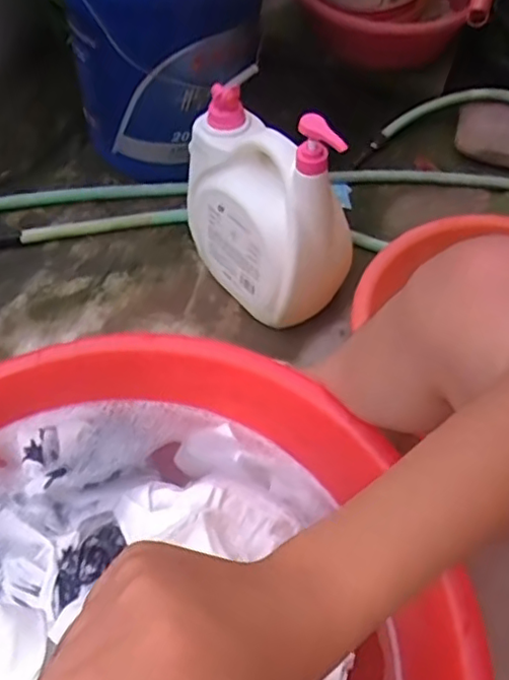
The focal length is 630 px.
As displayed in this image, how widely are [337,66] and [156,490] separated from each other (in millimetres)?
872

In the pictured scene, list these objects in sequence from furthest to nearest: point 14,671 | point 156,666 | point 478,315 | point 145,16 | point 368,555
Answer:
point 145,16
point 478,315
point 368,555
point 14,671
point 156,666

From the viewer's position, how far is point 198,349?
643 millimetres

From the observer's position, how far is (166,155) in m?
0.997

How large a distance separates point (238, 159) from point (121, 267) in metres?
0.300

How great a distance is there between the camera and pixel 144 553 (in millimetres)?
232

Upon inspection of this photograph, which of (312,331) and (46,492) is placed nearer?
(46,492)

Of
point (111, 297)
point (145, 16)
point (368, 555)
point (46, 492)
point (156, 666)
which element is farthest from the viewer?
point (111, 297)

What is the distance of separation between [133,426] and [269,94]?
0.897 meters

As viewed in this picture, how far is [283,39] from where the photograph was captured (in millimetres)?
1163

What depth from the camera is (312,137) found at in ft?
2.169

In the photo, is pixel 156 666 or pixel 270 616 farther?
pixel 270 616

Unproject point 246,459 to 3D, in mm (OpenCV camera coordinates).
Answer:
(-7, 123, 664)

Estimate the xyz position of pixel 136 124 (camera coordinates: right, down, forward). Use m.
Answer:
(-0.181, -0.330, 0.966)

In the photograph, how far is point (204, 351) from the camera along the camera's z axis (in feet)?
2.104

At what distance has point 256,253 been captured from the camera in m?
0.802

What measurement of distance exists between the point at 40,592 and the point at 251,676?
44.5 cm

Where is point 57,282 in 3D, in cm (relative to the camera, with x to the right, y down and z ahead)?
(-28.9, -8.5, 94.5)

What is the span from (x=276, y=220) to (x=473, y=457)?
535mm

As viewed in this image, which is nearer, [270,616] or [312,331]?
[270,616]

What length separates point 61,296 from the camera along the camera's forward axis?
92.9 centimetres

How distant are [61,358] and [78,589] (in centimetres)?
21.7

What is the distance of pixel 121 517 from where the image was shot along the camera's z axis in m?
0.627
